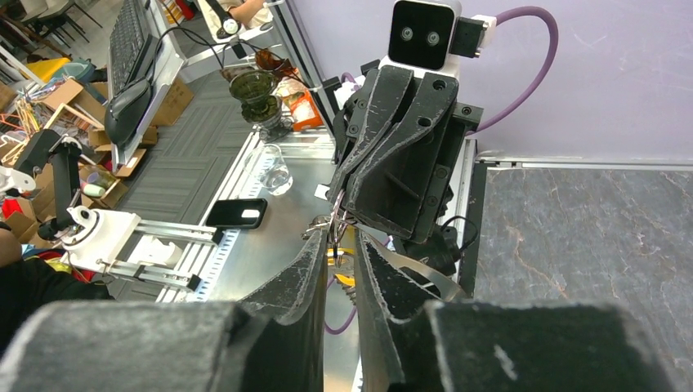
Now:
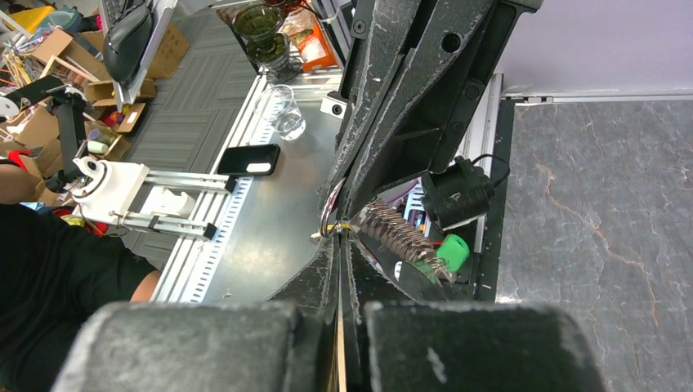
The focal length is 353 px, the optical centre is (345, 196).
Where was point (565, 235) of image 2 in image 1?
[532, 296]
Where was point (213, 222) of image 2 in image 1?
[198, 273]
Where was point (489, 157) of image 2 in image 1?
[461, 219]
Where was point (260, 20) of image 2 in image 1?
[255, 84]
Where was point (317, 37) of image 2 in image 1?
[307, 100]
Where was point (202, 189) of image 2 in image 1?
[190, 239]
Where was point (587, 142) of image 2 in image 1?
[553, 206]
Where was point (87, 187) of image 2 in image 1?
[77, 235]
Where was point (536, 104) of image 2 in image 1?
[506, 168]
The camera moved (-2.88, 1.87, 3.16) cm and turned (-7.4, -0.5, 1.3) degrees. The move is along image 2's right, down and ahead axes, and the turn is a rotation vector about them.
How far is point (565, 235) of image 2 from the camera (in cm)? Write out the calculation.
In image 1: (532, 296)
Lens distortion: small
Without the rotation = (532, 296) rotated by (7.4, 0.5, -1.3) degrees = (533, 244)
Disparity in x = 533 - 565 = -32 px
Pixels from centre = 533 - 345 = 188 px
Depth = (focal length * move right - pixels from centre * move ahead) / disparity = (353 * (-2.88) - 188 * 3.16) / (-32) = (-1016.64 - 594.08) / (-32) = -1610.72 / (-32) = 50.3 cm
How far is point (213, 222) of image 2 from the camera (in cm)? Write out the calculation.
In image 1: (198, 273)
Lens distortion: small
Without the rotation = (198, 273) rotated by (7.4, 0.5, -1.3) degrees = (206, 229)
Disparity in x = 206 - 213 = -7 px, too small to triangulate
Depth by eye ≈ 73.3 cm
